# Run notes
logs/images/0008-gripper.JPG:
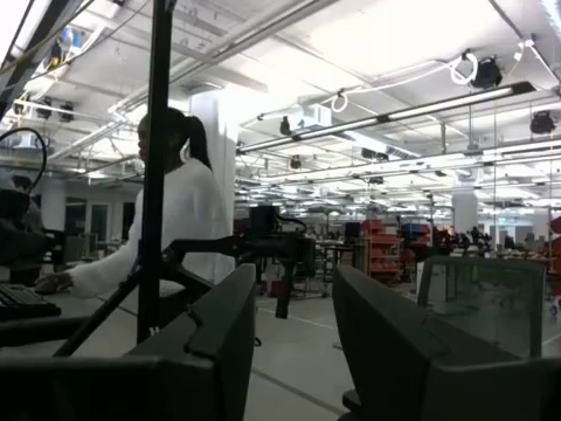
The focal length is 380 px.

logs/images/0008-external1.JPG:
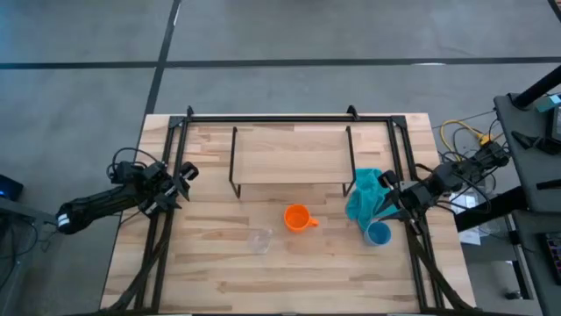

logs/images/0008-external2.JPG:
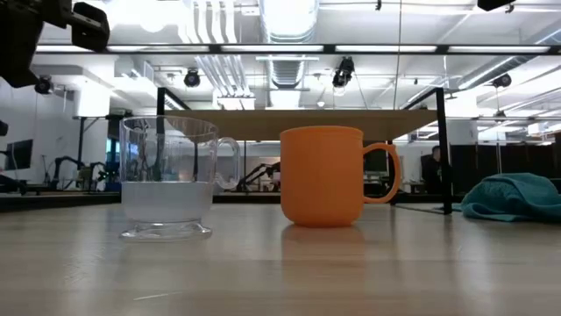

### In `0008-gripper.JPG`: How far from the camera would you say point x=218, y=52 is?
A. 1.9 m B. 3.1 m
B

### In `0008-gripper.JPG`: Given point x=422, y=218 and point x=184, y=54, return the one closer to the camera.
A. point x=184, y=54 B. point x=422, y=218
A

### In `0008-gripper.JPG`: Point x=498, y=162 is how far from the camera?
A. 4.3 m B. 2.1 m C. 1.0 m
A

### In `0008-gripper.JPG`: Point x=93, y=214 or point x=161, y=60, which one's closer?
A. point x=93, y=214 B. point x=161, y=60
B

